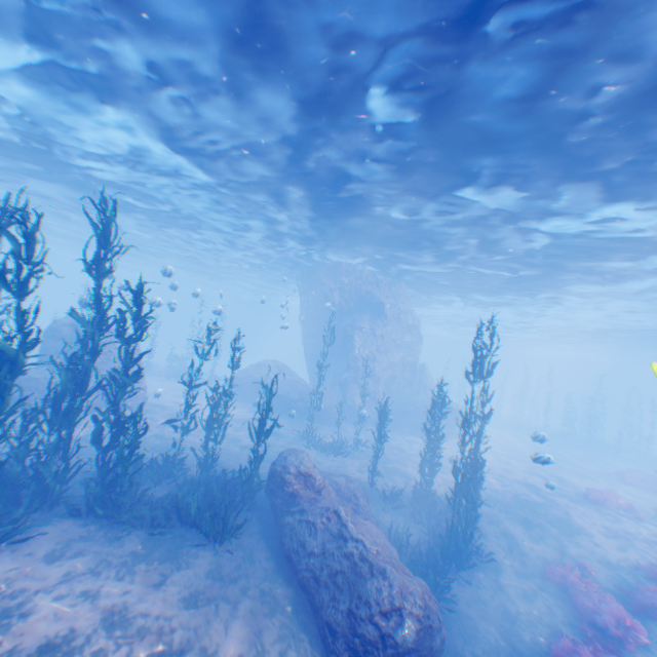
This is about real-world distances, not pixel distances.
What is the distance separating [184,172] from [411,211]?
447 inches

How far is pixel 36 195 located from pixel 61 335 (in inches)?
554

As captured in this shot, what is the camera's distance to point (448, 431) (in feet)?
85.6

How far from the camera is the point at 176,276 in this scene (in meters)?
54.6

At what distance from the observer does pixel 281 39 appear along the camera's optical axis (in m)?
8.09

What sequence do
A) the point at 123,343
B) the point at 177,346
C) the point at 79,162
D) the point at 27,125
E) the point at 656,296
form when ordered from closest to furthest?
the point at 123,343, the point at 27,125, the point at 79,162, the point at 656,296, the point at 177,346

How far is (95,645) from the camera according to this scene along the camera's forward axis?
17.2 ft

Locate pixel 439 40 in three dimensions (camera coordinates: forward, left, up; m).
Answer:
(7.39, -2.51, 6.48)

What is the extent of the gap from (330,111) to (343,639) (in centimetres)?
1371

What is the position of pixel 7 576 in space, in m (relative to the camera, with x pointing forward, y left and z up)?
(6.36, 6.21, -4.80)

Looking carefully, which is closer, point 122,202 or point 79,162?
point 79,162

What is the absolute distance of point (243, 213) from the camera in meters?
20.2

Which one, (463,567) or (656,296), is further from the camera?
(656,296)

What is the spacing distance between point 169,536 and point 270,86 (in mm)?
12759

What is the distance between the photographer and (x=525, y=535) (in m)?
13.5

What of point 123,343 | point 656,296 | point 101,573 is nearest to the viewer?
point 101,573

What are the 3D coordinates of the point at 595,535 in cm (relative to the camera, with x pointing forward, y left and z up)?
(1375, -1119, -866)

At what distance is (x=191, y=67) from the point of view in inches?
374

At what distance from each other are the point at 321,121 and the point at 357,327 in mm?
17142

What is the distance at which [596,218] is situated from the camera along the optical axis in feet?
44.1

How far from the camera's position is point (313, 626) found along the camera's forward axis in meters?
7.38

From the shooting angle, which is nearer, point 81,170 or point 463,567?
point 463,567

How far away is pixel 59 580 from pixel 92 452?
6.95 m
